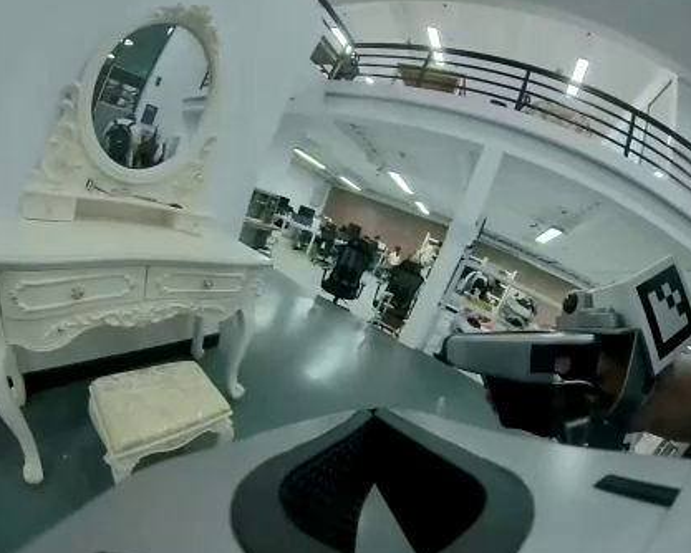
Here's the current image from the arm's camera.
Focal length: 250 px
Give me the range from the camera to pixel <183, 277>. Roughly 74.5 cm.
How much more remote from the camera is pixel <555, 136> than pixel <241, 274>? Roughly 83.7 cm.
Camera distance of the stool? Roughly 55.3 cm.
